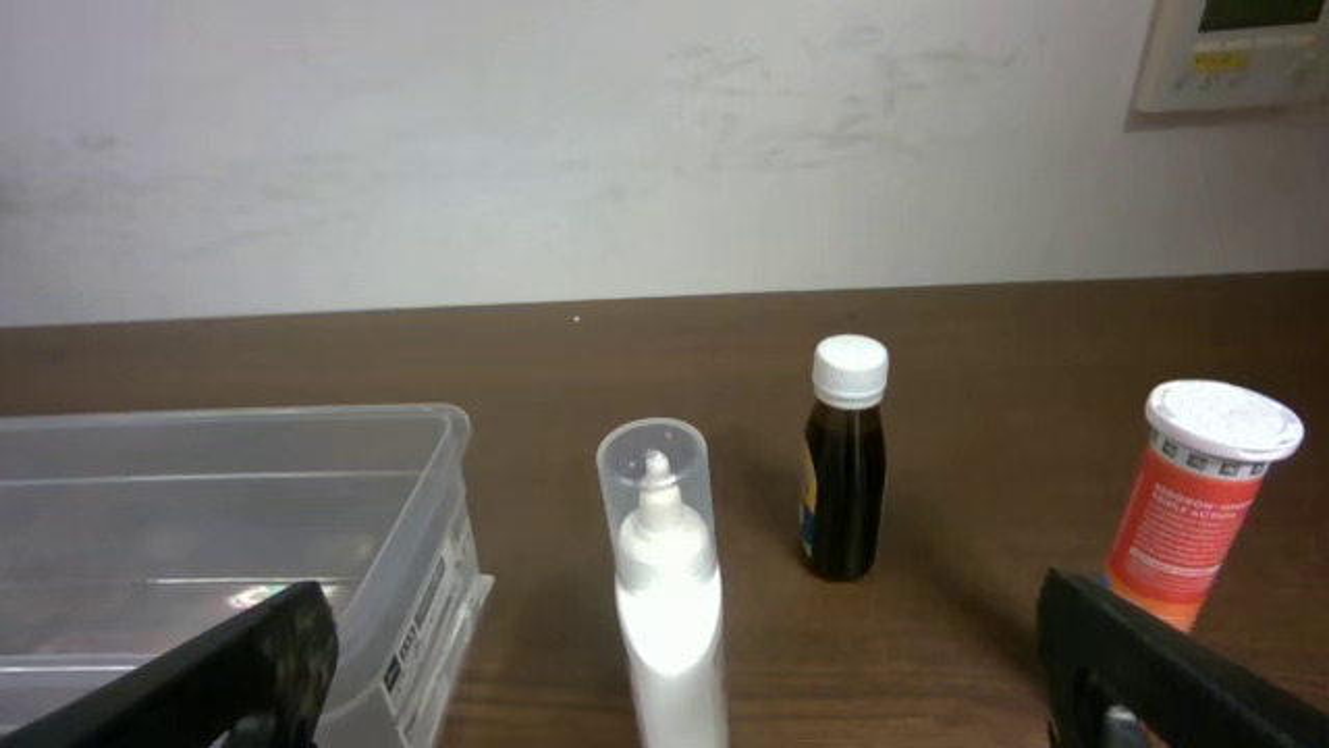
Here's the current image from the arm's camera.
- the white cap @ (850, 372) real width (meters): 0.03
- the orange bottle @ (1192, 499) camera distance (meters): 0.20
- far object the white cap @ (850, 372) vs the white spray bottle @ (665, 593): white cap
